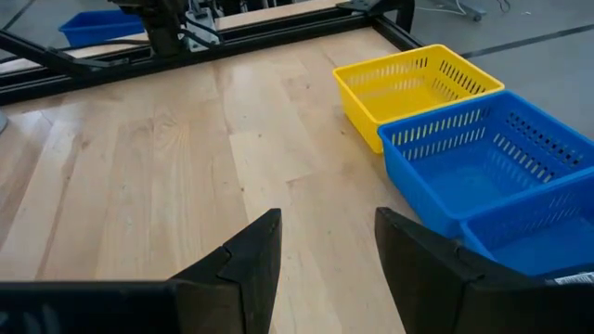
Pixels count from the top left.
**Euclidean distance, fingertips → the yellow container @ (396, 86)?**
33.2 cm away.

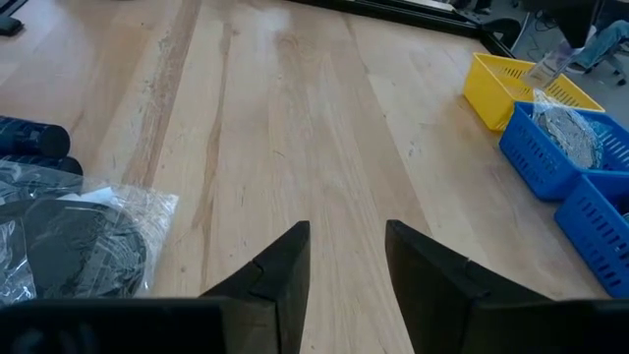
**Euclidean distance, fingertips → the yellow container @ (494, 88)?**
38.8 cm away.

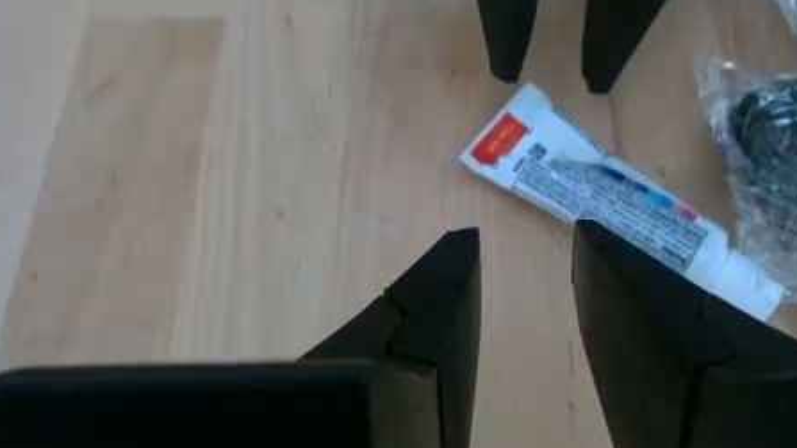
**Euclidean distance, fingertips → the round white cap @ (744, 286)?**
9.6 cm away.

